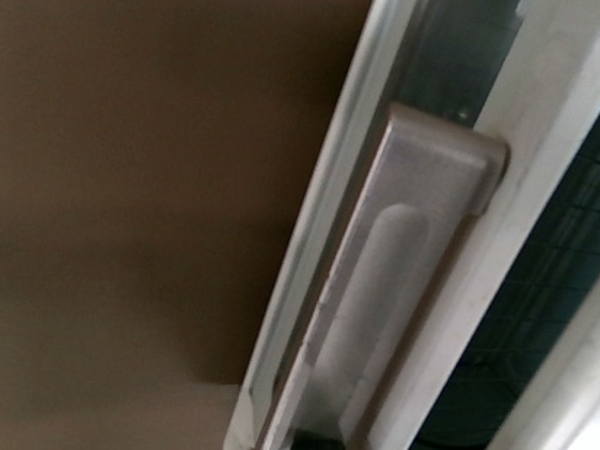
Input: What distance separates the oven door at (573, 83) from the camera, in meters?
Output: 0.116 m.
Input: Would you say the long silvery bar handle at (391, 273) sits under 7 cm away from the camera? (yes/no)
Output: No.
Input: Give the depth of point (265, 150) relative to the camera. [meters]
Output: 0.303 m.
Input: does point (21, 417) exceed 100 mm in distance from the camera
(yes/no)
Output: Yes.
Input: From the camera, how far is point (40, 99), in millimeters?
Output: 256 mm.
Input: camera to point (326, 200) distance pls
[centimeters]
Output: 28.6 cm.
